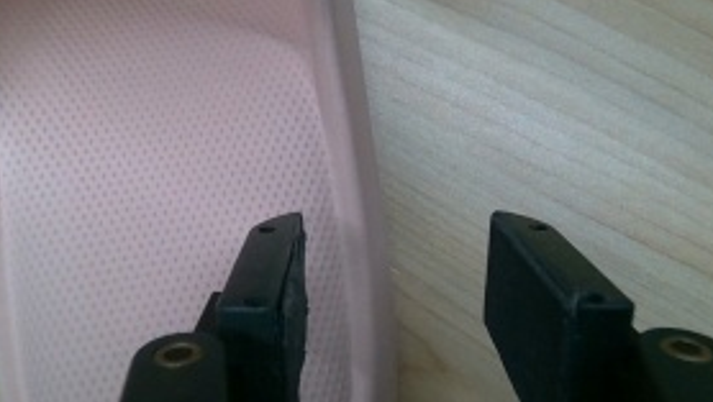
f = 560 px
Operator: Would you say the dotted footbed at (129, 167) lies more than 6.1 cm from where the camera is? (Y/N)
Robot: Y
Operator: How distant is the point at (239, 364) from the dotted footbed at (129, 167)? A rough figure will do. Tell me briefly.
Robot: Straight line: 6 cm.
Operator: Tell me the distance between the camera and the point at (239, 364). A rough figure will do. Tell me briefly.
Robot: The point at (239, 364) sits about 7 cm away.
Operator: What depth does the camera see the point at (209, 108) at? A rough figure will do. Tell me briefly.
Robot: Around 12 cm.
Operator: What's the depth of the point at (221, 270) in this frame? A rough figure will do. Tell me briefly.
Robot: Approximately 11 cm.
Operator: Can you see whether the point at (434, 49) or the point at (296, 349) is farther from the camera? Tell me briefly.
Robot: The point at (434, 49).
